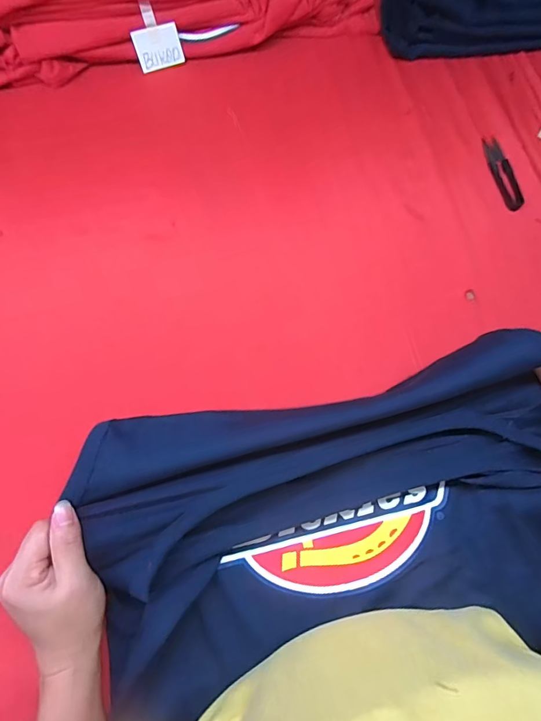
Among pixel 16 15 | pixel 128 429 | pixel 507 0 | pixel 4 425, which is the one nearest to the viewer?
pixel 128 429

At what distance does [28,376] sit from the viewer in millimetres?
411

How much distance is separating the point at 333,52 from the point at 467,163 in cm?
22.3

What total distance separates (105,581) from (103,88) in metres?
0.543

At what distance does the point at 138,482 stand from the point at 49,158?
39.8 cm

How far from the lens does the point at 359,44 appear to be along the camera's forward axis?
533mm

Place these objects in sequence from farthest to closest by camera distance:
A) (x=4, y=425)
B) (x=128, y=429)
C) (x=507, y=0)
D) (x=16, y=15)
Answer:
1. (x=507, y=0)
2. (x=16, y=15)
3. (x=4, y=425)
4. (x=128, y=429)

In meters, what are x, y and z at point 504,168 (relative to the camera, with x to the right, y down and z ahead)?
(0.274, -0.225, 0.491)

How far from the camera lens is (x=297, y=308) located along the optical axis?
0.431m

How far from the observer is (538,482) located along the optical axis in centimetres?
36.0

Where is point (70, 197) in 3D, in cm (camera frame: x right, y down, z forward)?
(-22.4, -18.3, 46.9)

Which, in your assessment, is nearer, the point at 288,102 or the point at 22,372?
the point at 22,372

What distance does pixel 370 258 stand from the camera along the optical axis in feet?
1.480

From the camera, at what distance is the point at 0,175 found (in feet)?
1.564

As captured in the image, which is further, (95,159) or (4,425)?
(95,159)

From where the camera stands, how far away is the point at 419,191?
0.481 metres

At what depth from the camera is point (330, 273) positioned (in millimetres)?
446

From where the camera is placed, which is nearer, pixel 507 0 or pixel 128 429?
pixel 128 429

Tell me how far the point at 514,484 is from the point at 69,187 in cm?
54.6

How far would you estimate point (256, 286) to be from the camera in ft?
1.447

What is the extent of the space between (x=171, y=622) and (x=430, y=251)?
433 mm

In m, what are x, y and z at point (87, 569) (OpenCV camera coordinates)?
(-0.135, 0.154, 0.309)

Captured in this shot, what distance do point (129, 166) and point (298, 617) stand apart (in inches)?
19.45
